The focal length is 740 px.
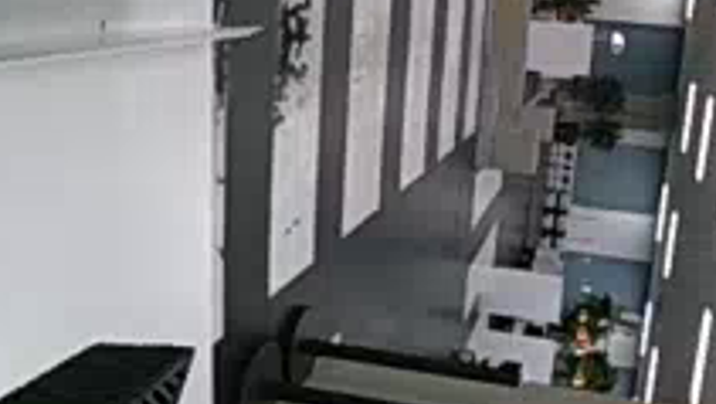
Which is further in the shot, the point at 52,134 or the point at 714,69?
the point at 714,69

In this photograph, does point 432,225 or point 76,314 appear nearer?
point 76,314

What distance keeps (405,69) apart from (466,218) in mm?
2918

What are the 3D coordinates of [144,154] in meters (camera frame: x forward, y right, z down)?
(0.572, -0.156, -0.037)

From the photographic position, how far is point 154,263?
0.607m

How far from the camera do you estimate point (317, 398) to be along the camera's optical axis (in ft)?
8.432

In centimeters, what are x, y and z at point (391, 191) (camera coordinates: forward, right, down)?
(410.8, 20.3, -6.1)

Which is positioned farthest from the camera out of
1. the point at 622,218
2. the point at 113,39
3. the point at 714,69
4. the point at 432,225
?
the point at 622,218

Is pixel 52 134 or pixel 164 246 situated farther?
pixel 164 246

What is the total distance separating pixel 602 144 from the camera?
12.657 meters

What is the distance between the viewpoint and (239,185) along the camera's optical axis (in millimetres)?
2396

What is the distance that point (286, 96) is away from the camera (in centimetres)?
261.8

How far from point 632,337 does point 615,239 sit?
176.0 cm

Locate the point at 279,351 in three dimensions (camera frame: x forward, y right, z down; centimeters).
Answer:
(275.9, -26.7, 53.4)

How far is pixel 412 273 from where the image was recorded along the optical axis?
486.7cm

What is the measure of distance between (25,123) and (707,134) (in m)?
10.530

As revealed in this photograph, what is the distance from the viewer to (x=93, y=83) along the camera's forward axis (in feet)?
1.661

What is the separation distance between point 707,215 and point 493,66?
426.9 cm

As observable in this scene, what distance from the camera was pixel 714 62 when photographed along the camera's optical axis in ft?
31.853

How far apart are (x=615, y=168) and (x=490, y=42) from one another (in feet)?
22.891

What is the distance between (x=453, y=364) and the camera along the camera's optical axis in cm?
284.1

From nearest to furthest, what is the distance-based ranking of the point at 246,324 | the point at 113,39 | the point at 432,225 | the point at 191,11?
the point at 113,39 < the point at 191,11 < the point at 246,324 < the point at 432,225

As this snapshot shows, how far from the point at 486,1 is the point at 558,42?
8.768 feet
